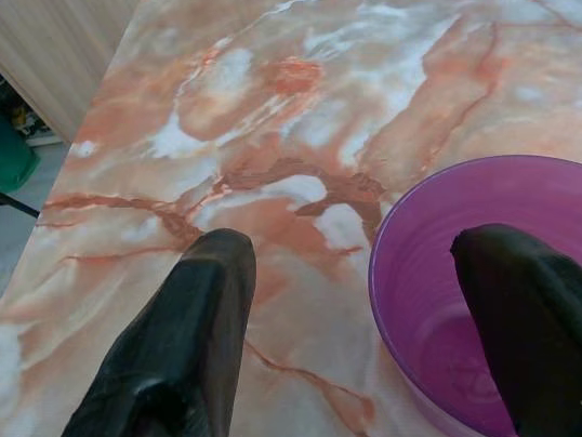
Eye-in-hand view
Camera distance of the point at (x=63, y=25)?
Roughly 100.4cm
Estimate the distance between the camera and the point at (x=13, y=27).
Roughly 101.3cm
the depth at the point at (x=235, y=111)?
Roughly 30.1cm
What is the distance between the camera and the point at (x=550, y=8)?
Roughly 29.3cm
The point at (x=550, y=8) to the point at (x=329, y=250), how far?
Roughly 23.5cm
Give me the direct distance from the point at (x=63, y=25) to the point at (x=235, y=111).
Roughly 93.1cm
